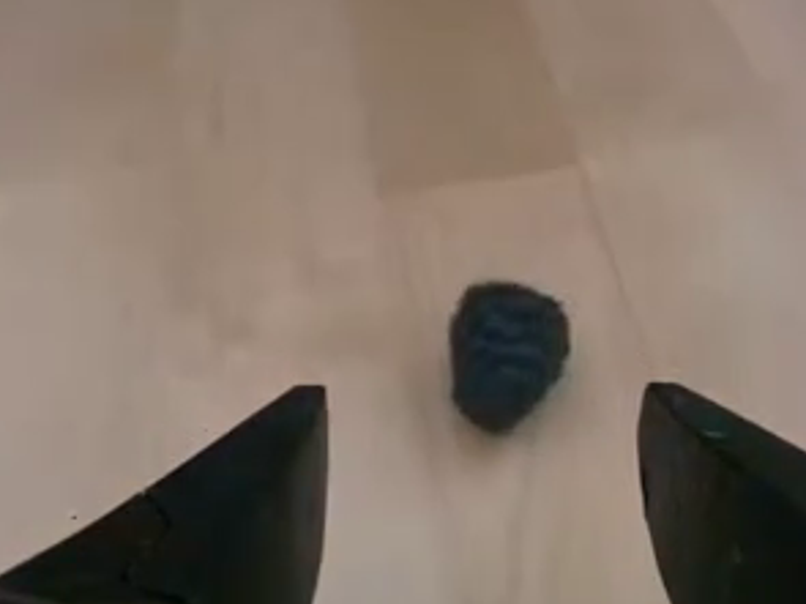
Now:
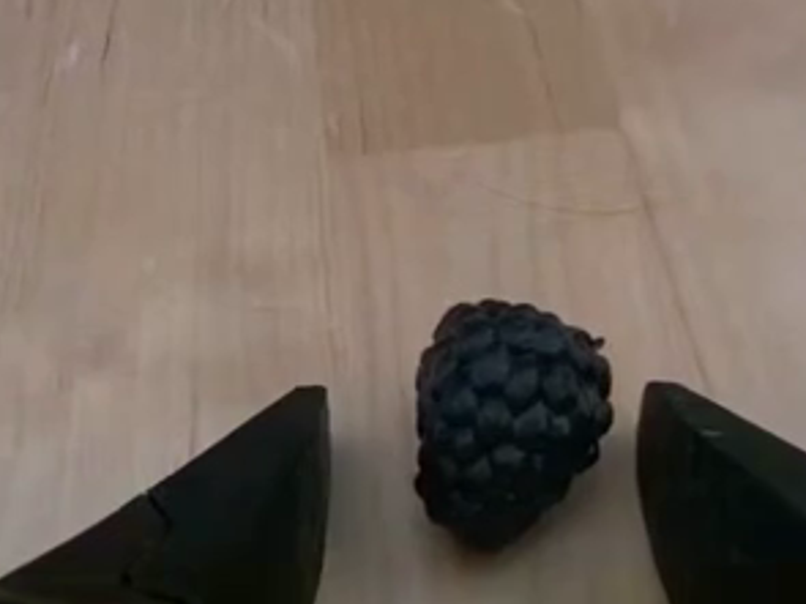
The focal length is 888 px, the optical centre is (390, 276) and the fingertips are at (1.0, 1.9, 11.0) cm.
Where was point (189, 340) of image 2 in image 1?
[296, 320]
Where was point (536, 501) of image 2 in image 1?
[525, 399]
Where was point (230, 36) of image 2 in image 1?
[306, 110]
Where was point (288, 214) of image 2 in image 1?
[353, 235]
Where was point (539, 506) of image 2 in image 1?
[527, 403]
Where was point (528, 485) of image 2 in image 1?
[519, 388]
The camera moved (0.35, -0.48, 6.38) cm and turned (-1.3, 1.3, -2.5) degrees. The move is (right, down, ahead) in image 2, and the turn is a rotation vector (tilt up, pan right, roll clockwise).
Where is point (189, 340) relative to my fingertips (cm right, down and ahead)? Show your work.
Match in image 1: (296, 320)
Lens distortion: small
With the camera's turn undone = (296, 320) rotated by (1.3, -1.3, 2.5) degrees = (274, 295)
Disparity in x = 274 - 189 = 85 px
Pixels from centre = 274 - 390 = -116 px
Depth = (focal length * move right - pixels from centre * move ahead) / disparity = (888 * 0.35 - (-116) * 6.38) / 85 = (310.8 - (-740.08)) / 85 = 1050.88 / 85 = 12.4 cm
Right of the camera = (x - centre x) * depth / focal length = (189 - 390) * 12.4 / 888 = -2.8 cm
Down from the camera = (y - centre y) * depth / focal length = (340 - 276) * 12.4 / 888 = 0.9 cm
From the fingertips = (right, down, depth) - fingertips = (-2.8, 0.9, 12.4) - (1.0, 1.9, 11.0) = (-3.8, -1.0, 1.4) cm
Between the fingers? no
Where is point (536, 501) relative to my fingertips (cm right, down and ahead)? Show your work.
Match in image 1: (525, 399)
Lens distortion: small
With the camera's turn undone = (525, 399) rotated by (1.3, -1.3, 2.5) degrees = (499, 383)
Disparity in y = 383 - 501 = -118 px
Pixels from centre = 383 - 276 = 107 px
Depth = (focal length * move down - pixels from centre * move ahead) / disparity = (888 * (-0.48) - 107 * 6.38) / (-118) = (-426.24 - 682.66) / (-118) = -1108.9 / (-118) = 9.4 cm
Right of the camera = (x - centre x) * depth / focal length = (536 - 390) * 9.4 / 888 = 1.5 cm
Down from the camera = (y - centre y) * depth / focal length = (501 - 276) * 9.4 / 888 = 2.4 cm
From the fingertips = (right, down, depth) - fingertips = (1.5, 2.4, 9.4) - (1.0, 1.9, 11.0) = (0.5, 0.5, -1.6) cm
Between the fingers? yes
